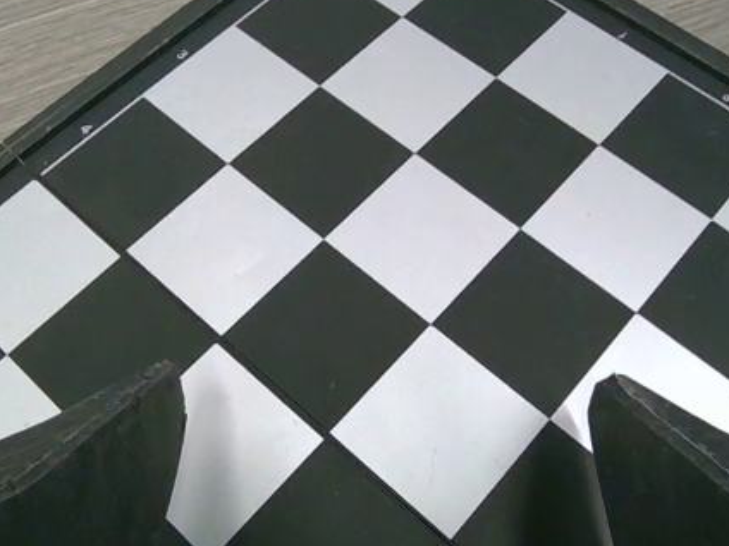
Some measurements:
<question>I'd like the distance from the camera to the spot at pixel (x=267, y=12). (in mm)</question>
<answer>230 millimeters, roughly.</answer>
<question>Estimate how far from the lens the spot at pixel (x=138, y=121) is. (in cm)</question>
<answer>Its depth is about 21.2 centimeters.</answer>
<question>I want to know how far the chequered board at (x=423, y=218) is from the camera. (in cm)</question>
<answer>Its depth is about 19.3 centimeters.</answer>
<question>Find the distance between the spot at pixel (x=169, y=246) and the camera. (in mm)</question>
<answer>Looks like 193 millimeters.</answer>
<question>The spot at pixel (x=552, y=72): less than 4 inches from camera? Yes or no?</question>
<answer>no</answer>
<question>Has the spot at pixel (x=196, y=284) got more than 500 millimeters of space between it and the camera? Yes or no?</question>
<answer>no</answer>
